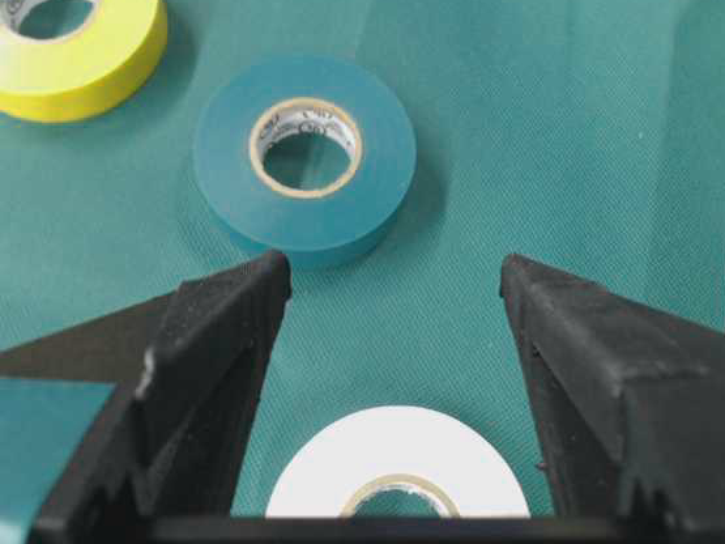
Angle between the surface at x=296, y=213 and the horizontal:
0 deg
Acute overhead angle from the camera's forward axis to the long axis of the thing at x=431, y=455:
87 deg
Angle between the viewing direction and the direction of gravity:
21 deg
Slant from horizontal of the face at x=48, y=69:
2 deg
